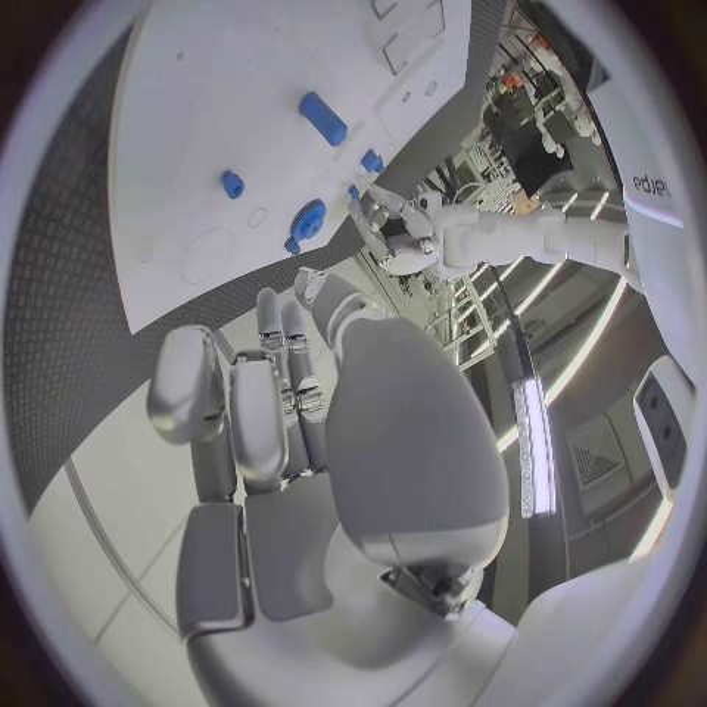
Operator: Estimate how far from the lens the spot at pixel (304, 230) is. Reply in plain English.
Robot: Approximately 26.8 centimeters.
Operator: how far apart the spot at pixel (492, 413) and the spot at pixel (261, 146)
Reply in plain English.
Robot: About 273.4 centimeters, straight-line.
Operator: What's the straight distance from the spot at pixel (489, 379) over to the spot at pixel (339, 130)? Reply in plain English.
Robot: Best guess: 291.5 centimeters.
